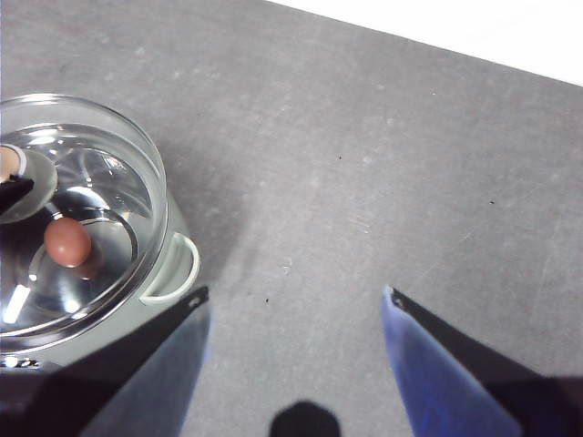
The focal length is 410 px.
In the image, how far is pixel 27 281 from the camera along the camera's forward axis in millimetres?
458

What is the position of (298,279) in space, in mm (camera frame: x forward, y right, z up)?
(513, 0, -77)

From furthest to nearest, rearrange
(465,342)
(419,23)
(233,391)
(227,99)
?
1. (419,23)
2. (227,99)
3. (233,391)
4. (465,342)

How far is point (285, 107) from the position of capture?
0.636 metres

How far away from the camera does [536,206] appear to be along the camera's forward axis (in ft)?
1.909

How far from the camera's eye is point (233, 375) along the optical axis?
457 mm

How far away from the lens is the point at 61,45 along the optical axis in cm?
66.3

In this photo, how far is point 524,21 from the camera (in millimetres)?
639

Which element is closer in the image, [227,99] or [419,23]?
[227,99]

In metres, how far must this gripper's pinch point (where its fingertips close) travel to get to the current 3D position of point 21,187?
0.306

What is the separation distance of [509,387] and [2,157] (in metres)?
0.398

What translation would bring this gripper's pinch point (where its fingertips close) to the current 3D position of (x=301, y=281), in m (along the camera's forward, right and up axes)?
(0.378, 0.004, -0.055)

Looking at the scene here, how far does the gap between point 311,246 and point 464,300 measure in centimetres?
20.0

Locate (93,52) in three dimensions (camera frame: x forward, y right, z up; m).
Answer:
(0.660, -0.328, 0.264)

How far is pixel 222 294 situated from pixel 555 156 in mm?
530

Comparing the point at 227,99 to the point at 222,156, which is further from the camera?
the point at 227,99

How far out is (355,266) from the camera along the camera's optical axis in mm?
525

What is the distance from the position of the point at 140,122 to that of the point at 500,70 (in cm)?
59.1

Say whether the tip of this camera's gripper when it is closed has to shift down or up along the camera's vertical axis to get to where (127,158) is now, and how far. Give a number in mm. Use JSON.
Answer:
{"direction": "up", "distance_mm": 86}

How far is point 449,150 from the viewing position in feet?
2.024

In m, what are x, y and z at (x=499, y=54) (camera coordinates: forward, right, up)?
(0.699, 0.340, 0.277)

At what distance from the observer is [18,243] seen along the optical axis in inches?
17.65

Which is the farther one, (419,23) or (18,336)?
(419,23)

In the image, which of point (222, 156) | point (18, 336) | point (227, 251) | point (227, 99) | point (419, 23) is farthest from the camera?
point (419, 23)

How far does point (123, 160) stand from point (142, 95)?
0.242 m

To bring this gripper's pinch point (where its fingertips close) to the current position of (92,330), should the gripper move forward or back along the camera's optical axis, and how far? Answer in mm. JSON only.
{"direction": "forward", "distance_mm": 212}

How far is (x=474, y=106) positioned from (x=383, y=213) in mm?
256
